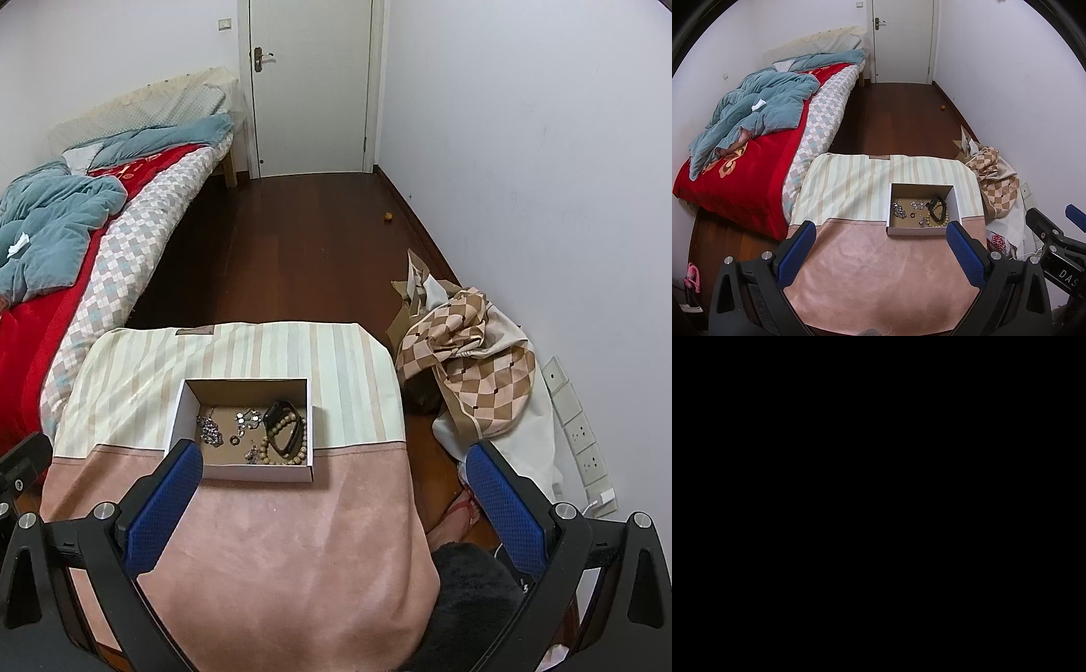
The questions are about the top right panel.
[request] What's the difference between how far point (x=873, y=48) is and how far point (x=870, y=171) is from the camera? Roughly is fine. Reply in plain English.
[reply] Roughly 112 centimeters farther from the camera.
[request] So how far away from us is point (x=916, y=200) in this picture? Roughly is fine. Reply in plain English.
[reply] It's roughly 45 centimeters from the lens.
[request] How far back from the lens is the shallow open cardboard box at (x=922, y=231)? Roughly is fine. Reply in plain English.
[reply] The camera is 36 centimeters from the shallow open cardboard box at (x=922, y=231).
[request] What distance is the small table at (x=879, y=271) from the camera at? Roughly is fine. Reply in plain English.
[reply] Roughly 34 centimeters.
